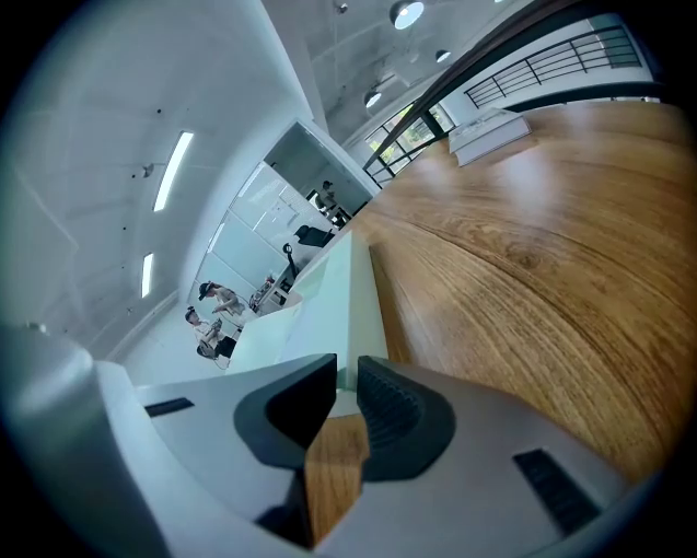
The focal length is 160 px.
Operator: What's the depth to the point at (x=285, y=213)?
[A] 4.6 metres
[B] 2.8 metres
Robot: [B] 2.8 metres
Operator: Which is farther from the spot the photo was taken from, the point at (x=367, y=208) or the point at (x=344, y=152)?
[A] the point at (x=344, y=152)
[B] the point at (x=367, y=208)
Robot: [A] the point at (x=344, y=152)
Operator: Checking: how far is the point at (x=232, y=149) from the point at (x=248, y=157)?
[A] 0.4 metres
[B] 0.2 metres
[C] 1.4 metres
[D] 0.7 metres
Robot: [A] 0.4 metres
Operator: depth of the point at (x=287, y=155)
[A] 7.8 metres
[B] 4.2 metres
[C] 14.7 metres
Robot: [B] 4.2 metres
Operator: At what distance from the camera does the point at (x=287, y=137) appear?
[A] 4.9 metres
[B] 2.3 metres
[C] 21.6 metres
[D] 10.3 metres
Robot: [B] 2.3 metres
Operator: What is the distance between the camera and the point at (x=248, y=157)?
[A] 4.3 metres
[B] 2.2 metres
Robot: [B] 2.2 metres
Operator: is the point at (x=232, y=149) further away than 5.1 metres from cam
[A] No
[B] Yes
Robot: [A] No
Operator: what is distance between the point at (x=287, y=137) and the point at (x=285, y=213)
[A] 5.3 metres
[B] 2.2 metres
[C] 1.5 metres
[D] 3.4 metres
Robot: [C] 1.5 metres
